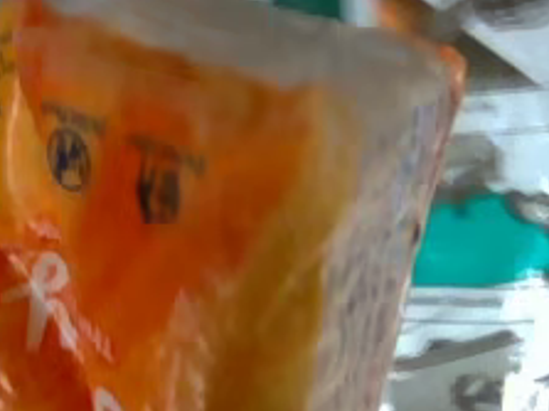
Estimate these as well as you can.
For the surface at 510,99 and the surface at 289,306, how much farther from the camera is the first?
0.132m.
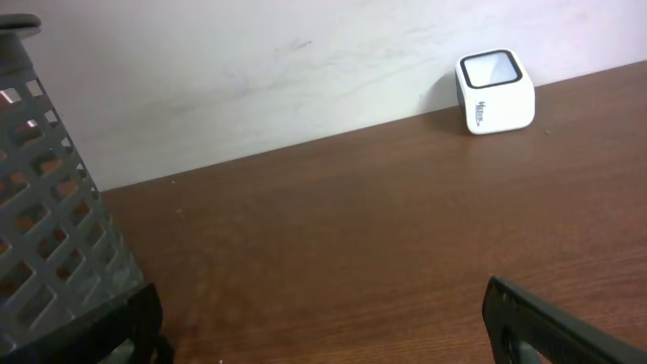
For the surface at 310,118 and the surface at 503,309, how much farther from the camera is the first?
0.532m.
